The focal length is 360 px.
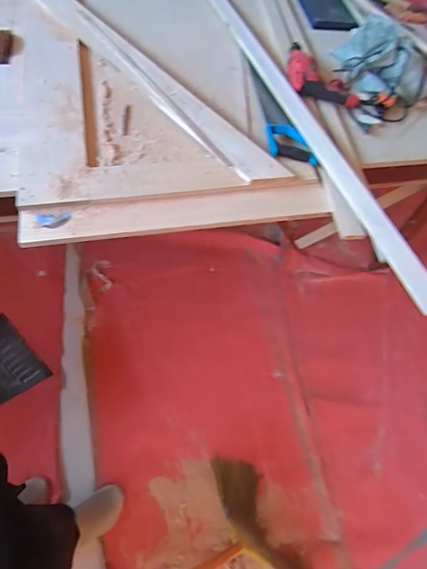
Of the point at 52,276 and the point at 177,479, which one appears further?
the point at 52,276

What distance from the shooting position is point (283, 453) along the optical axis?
1340 mm

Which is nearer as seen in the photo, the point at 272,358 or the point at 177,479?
the point at 177,479

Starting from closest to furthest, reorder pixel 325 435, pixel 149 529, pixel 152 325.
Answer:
pixel 149 529 < pixel 325 435 < pixel 152 325

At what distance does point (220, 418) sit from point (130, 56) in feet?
4.240

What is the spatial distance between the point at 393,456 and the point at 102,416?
1095 millimetres

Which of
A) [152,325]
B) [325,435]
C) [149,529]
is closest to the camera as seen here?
[149,529]

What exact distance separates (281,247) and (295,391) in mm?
680

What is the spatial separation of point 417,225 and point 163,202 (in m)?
1.083

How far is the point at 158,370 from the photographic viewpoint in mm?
1490

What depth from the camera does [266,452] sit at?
134.6 cm

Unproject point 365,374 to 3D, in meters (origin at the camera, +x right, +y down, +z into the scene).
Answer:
(0.639, 0.379, 1.534)

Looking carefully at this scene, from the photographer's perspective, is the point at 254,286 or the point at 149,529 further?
the point at 254,286

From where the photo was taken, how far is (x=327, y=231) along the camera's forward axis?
5.533 ft

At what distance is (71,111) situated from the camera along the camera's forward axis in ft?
3.038

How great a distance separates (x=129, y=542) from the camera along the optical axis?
1167 mm

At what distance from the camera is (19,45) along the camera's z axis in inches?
41.55

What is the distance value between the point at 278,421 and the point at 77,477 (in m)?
0.737

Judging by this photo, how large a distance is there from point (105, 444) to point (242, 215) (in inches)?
38.83

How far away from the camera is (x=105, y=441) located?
1314mm

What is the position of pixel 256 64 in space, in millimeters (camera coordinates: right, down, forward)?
(136, -696, 1111)

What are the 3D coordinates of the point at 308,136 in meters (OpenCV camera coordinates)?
(0.282, -0.439, 1.050)

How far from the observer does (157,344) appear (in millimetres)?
1549
